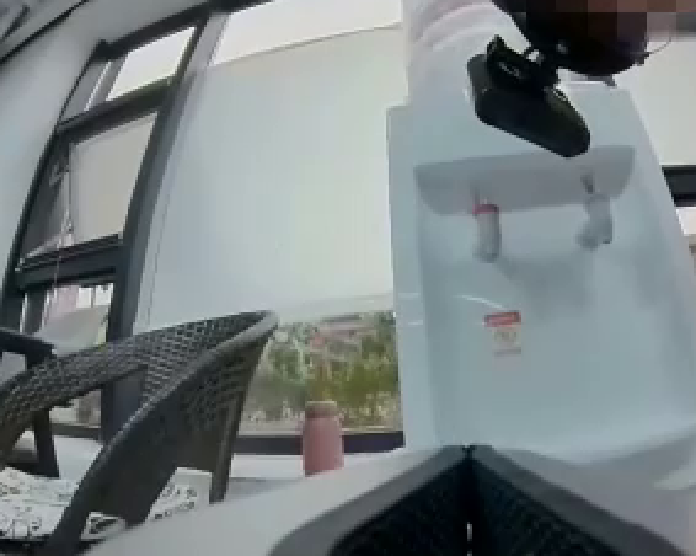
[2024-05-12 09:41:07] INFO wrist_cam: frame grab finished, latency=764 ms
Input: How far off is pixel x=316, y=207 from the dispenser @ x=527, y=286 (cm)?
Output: 94.0 centimeters.
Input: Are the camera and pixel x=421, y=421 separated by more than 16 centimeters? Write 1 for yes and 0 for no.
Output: 1
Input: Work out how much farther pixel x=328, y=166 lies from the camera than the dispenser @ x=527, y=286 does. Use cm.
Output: 90.4 centimeters.
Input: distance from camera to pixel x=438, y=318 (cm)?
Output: 33.4 centimeters.
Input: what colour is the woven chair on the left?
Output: it's dark grey, close to black.
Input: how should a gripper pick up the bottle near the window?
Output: grip it gently around the middle of its body and keep it upright so it doesn't tip or spill.
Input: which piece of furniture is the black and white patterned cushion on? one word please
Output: chair
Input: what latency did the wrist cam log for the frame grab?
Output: the log shows a latency of 764 ms.
